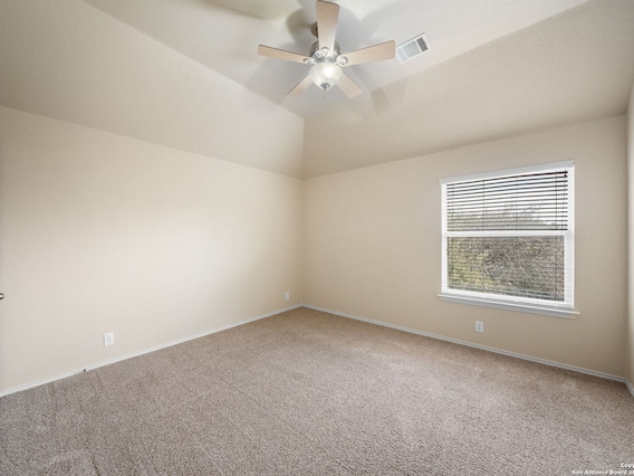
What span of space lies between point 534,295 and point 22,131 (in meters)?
5.23

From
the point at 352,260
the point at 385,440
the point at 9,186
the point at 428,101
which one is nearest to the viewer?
the point at 385,440

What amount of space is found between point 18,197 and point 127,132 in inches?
44.1

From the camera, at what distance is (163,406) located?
2123 millimetres

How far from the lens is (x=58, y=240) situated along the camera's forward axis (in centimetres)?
252

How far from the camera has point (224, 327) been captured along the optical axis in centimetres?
386

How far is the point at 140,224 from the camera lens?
306 centimetres

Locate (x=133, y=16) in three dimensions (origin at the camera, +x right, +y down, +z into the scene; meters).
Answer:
(-1.39, -1.68, 2.04)

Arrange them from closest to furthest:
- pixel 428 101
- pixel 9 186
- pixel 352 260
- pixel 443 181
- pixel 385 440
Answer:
pixel 385 440
pixel 9 186
pixel 428 101
pixel 443 181
pixel 352 260

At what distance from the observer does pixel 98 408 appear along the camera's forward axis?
2.08 meters

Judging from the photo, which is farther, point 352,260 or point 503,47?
point 352,260

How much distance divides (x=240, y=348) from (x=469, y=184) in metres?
3.41

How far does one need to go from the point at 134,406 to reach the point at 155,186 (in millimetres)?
2250

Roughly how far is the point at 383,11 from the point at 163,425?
3.38 metres

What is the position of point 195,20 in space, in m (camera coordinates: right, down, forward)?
(-0.94, -1.68, 2.10)

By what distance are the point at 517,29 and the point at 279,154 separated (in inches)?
118

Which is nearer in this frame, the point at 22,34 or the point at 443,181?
the point at 22,34

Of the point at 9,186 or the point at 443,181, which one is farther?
the point at 443,181

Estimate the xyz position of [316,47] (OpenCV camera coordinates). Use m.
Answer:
(-0.01, -1.46, 2.12)

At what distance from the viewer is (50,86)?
2.28 meters

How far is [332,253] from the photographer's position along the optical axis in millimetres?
4715

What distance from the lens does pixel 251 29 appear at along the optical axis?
2.19 m

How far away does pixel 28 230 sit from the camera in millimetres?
2364
